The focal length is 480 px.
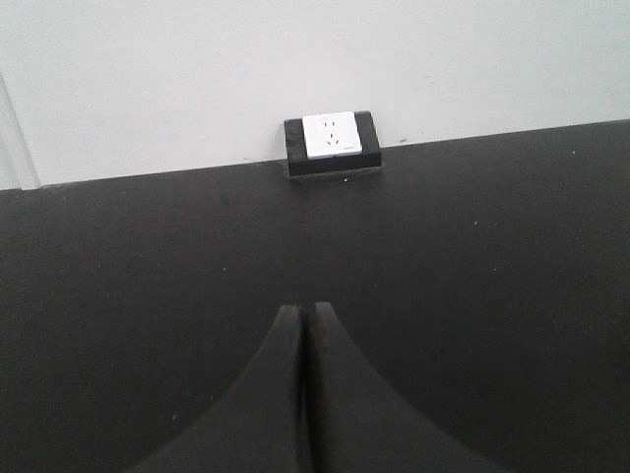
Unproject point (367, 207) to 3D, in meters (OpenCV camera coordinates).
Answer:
(0.080, -0.007, 0.627)

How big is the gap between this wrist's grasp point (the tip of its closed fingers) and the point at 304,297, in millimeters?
345

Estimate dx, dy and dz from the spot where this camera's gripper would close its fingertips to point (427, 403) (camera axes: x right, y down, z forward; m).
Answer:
(0.084, 0.102, 0.217)

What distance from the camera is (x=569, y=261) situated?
47.8 centimetres

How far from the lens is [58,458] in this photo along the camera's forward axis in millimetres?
323

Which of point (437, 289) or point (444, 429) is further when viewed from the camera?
point (437, 289)

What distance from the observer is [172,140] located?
2.644 ft

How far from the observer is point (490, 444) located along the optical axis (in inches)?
12.02

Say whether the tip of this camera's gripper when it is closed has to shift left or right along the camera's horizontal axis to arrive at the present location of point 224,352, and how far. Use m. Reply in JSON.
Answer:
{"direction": "left", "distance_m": 0.068}

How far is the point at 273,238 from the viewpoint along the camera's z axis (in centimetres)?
57.2

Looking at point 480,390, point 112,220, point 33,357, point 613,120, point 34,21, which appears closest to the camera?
point 480,390

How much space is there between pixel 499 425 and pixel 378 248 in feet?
0.785

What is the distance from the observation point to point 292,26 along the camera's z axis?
74.1cm

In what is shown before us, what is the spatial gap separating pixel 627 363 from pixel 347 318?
0.211m

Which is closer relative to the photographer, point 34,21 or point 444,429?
point 444,429

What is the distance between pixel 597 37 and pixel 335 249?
0.597 metres

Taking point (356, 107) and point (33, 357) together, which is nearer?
point (33, 357)

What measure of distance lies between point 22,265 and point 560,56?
84.3 centimetres

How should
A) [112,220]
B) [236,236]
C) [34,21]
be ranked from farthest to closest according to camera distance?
1. [34,21]
2. [112,220]
3. [236,236]

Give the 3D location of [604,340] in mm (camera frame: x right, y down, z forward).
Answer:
(232, 99, 378)

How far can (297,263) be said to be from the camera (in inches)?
20.34

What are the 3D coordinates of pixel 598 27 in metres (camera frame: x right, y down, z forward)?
(0.466, -0.297, 0.778)

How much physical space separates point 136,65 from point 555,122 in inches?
27.78

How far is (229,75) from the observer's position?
76.8 cm

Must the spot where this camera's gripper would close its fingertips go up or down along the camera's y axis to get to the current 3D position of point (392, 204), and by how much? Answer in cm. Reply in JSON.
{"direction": "up", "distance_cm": 4.1}

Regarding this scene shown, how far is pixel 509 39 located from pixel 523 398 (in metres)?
0.623

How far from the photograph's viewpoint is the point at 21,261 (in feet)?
1.885
